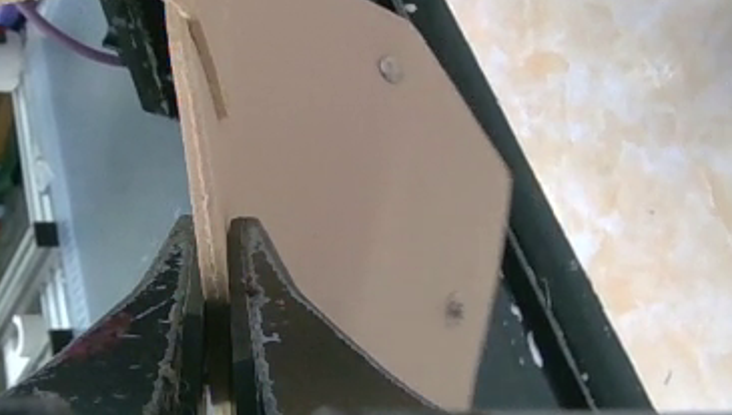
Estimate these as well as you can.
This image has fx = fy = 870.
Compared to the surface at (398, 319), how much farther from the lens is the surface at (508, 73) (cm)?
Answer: about 21.9 centimeters
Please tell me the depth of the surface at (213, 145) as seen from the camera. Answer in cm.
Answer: about 14.1 centimeters
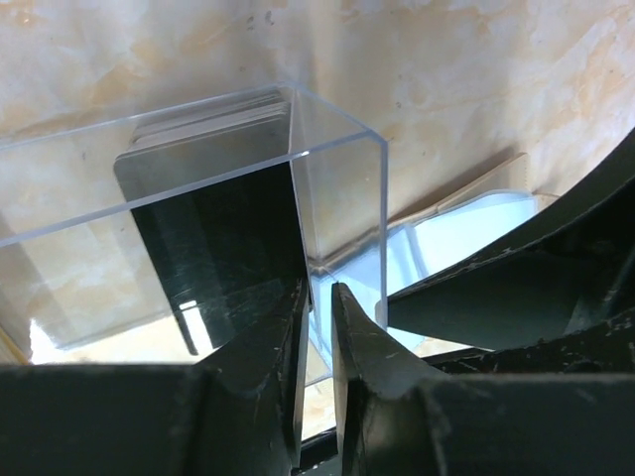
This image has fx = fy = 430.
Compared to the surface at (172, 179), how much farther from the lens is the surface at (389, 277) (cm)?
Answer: about 11.1 centimeters
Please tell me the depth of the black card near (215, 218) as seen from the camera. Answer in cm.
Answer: about 14.0 centimeters
